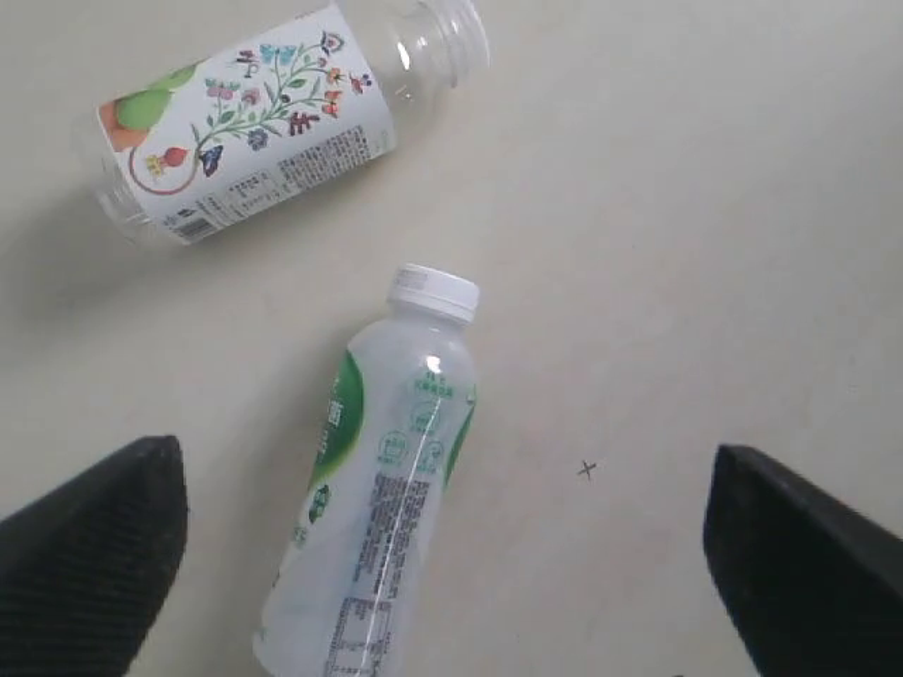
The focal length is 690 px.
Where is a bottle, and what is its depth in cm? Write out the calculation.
Pixel: (336, 610)
Edge pixels: (316, 462), (441, 497)
Size in the image = sqrt((441 - 316)^2 + (497 - 462)^2) = 130 px
True size ≈ 5.5 cm
Depth = focal length * true size / size in the image = 690 * 5.5 / 130 = 29.2 cm
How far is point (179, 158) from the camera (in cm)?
28.1
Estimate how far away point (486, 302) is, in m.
0.348
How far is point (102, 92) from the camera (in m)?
0.350
